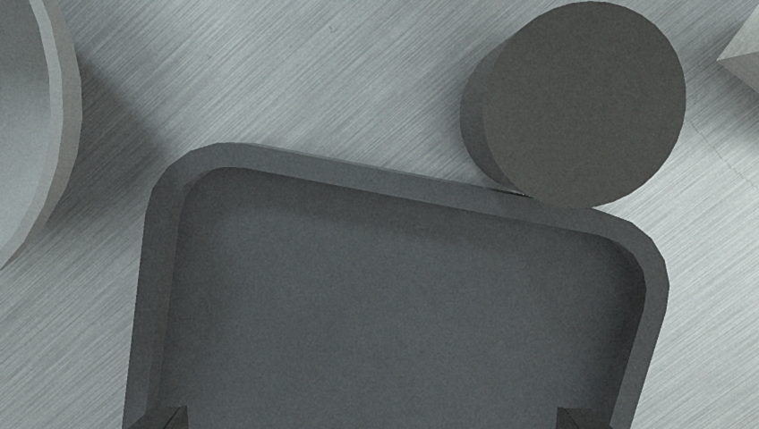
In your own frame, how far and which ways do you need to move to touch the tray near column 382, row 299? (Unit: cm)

0.3 centimetres right, 2.4 centimetres up and 3.3 centimetres forward, gripper frame.

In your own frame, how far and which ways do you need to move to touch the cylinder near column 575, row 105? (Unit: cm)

5.2 centimetres right, 8.8 centimetres up and 0.1 centimetres back, gripper frame.

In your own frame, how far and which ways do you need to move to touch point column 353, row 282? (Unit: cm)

0.7 centimetres left, 3.0 centimetres up and 3.3 centimetres forward, gripper frame.

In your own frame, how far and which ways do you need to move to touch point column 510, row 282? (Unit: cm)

4.7 centimetres right, 3.0 centimetres up and 3.2 centimetres forward, gripper frame.

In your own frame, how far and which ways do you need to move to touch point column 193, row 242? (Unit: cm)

6.1 centimetres left, 4.4 centimetres up and 3.4 centimetres forward, gripper frame.

